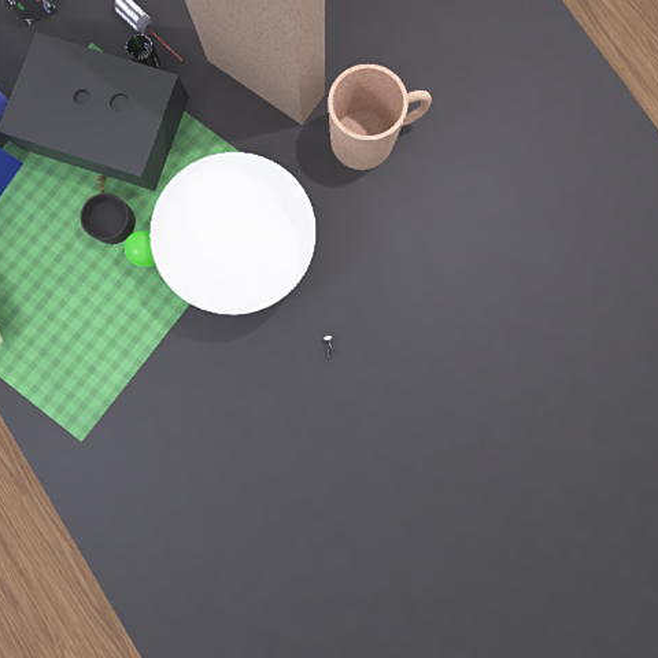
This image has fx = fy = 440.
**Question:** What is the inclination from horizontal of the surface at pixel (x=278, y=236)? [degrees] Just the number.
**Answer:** 25

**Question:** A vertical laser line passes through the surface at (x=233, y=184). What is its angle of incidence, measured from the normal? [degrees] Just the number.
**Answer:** 37

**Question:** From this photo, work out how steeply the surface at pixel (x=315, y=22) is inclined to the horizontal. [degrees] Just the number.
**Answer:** 90

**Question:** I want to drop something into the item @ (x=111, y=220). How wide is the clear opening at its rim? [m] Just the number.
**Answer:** 0.05

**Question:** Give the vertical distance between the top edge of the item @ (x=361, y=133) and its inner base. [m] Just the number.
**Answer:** 0.07

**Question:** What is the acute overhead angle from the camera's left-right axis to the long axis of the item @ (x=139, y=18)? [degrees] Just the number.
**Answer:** 44

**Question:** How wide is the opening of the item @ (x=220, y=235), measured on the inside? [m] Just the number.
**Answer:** 0.17

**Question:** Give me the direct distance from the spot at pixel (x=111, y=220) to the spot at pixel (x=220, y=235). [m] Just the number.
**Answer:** 0.13

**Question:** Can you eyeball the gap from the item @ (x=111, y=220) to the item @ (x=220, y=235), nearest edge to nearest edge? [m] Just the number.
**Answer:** 0.05

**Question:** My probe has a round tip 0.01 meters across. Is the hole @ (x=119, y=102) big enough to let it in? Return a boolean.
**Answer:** true

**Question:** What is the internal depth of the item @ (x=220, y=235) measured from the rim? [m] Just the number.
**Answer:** 0.05

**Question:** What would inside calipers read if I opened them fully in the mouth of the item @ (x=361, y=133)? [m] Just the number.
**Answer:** 0.07

